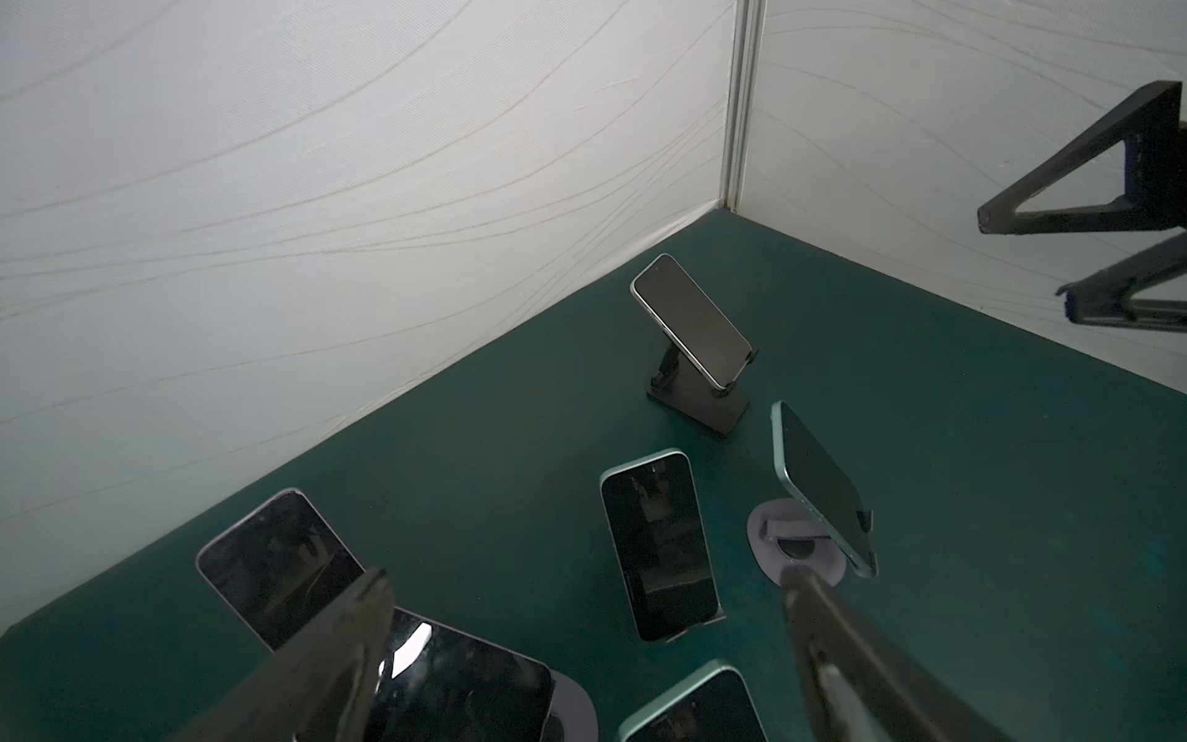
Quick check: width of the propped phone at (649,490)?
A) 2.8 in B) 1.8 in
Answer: A
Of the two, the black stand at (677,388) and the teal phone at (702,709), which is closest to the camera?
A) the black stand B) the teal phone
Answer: B
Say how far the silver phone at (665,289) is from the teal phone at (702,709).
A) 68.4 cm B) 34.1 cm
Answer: B
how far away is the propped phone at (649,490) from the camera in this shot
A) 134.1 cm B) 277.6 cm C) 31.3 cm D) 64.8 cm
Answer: C
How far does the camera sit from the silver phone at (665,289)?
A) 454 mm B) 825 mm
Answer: A
